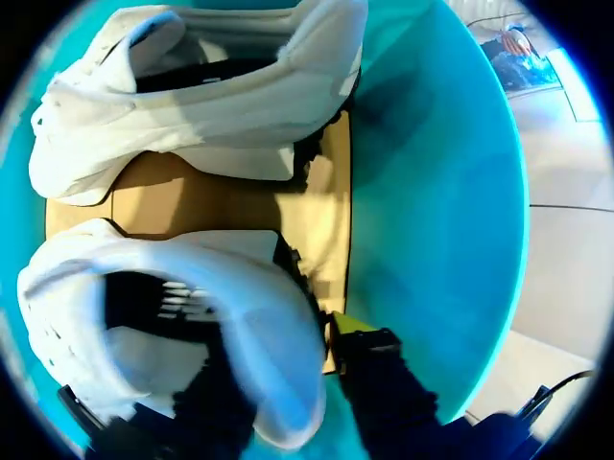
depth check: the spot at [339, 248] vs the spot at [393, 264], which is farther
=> The spot at [339, 248]
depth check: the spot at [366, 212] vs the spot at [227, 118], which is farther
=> The spot at [366, 212]
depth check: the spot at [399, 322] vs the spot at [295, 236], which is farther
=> The spot at [295, 236]
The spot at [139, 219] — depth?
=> Approximately 12.2 centimeters
